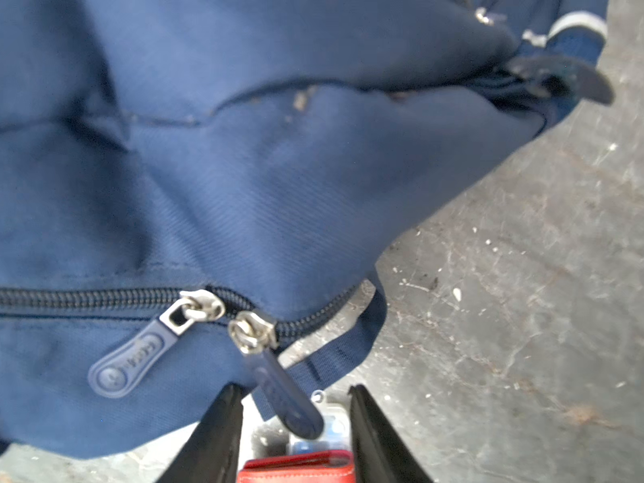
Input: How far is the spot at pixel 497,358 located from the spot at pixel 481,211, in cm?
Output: 11
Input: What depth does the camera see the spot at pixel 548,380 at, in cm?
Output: 22
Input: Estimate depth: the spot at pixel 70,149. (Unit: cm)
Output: 5
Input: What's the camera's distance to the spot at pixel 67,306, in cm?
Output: 6
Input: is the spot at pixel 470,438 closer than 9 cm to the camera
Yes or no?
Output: no
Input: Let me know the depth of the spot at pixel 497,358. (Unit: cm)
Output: 22
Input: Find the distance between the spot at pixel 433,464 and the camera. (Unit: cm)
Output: 20
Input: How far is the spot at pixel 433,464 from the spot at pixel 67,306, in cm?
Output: 24
